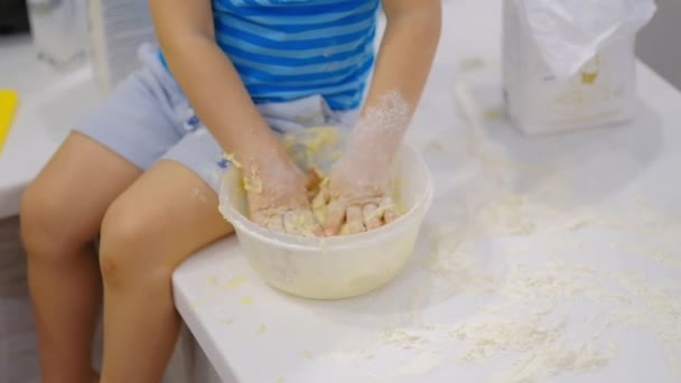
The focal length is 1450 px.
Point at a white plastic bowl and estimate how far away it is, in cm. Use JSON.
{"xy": [334, 252], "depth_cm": 148.5}
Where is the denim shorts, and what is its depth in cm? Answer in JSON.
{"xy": [176, 125], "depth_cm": 174.3}
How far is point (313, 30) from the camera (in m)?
1.673
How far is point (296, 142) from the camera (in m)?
1.667
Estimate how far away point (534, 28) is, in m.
1.703
